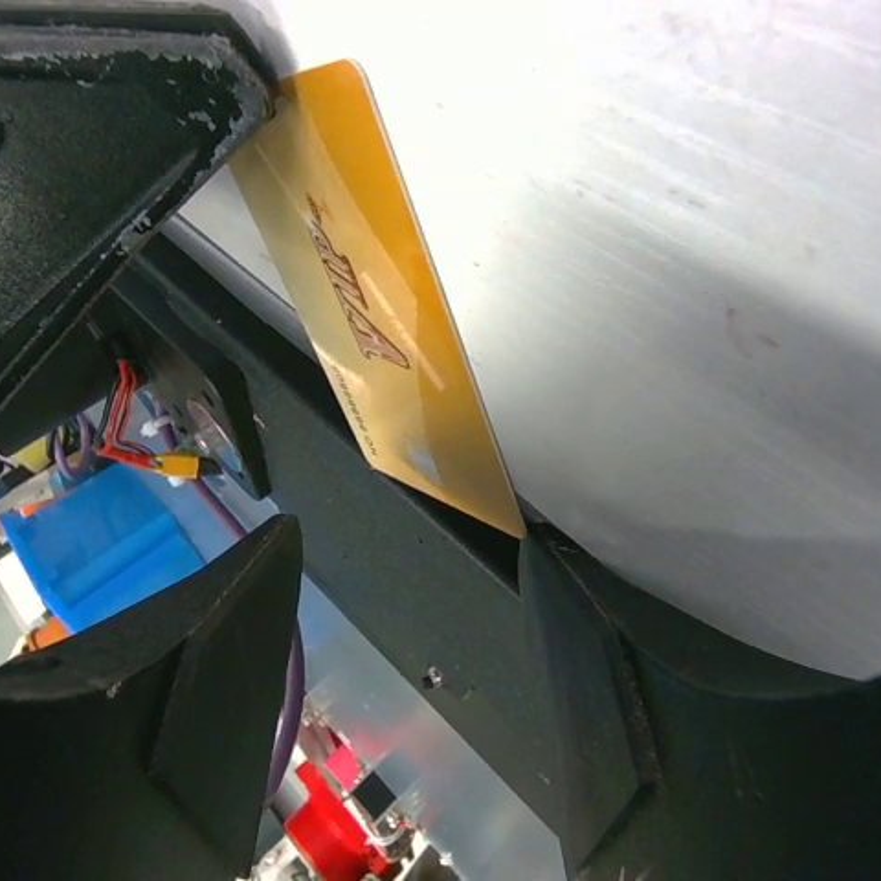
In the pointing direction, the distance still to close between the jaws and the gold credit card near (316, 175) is 2.6 cm.
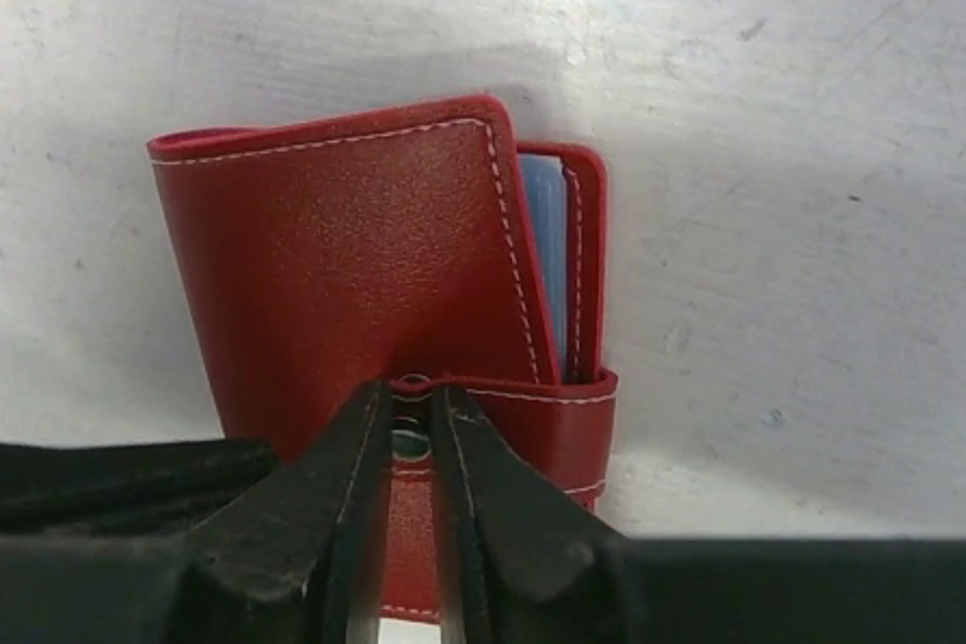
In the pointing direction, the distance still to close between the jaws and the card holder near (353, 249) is 1.5 cm.
